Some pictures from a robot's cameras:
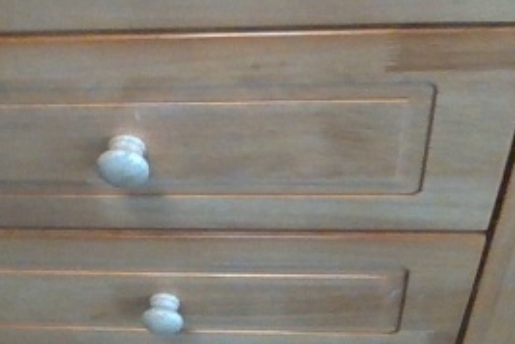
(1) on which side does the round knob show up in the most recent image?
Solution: Left
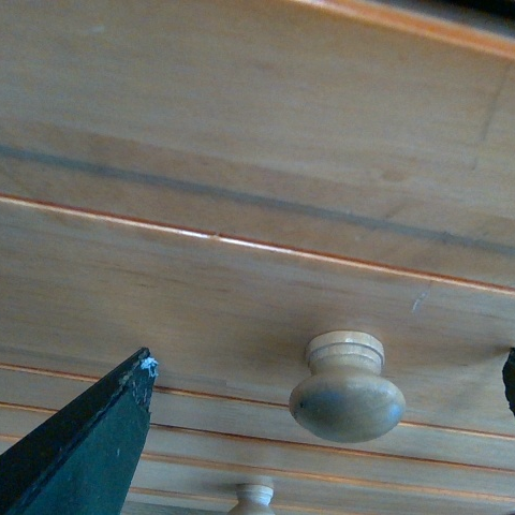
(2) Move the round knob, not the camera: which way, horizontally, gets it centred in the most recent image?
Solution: Left
